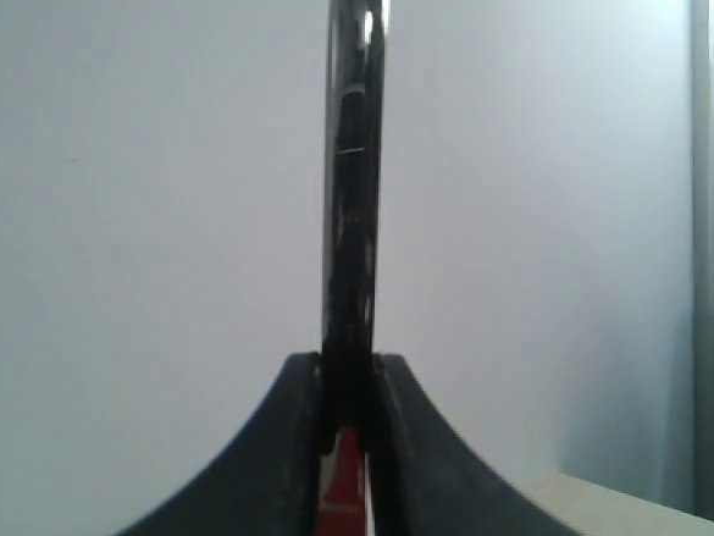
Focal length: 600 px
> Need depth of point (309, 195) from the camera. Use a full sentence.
The distance from the camera to point (309, 195) is 465 millimetres.
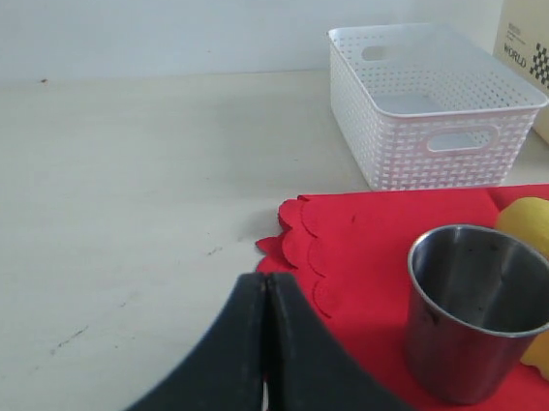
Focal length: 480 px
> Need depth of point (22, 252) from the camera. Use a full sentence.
The distance from the camera to point (22, 252) is 389 millimetres.
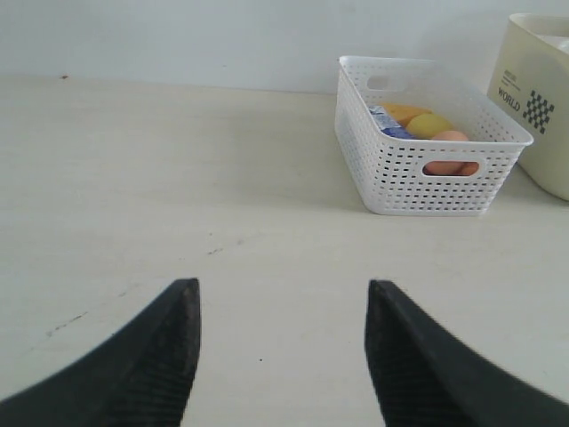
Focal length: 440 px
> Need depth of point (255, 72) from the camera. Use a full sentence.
The distance from the camera to point (255, 72) is 647 millimetres.
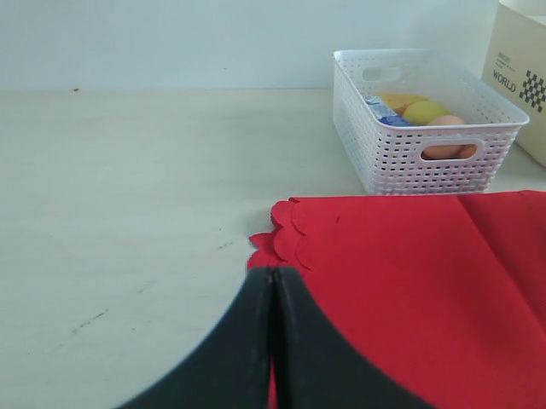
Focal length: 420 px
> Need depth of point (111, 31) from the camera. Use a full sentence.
The distance from the camera to point (111, 31) is 604 millimetres.
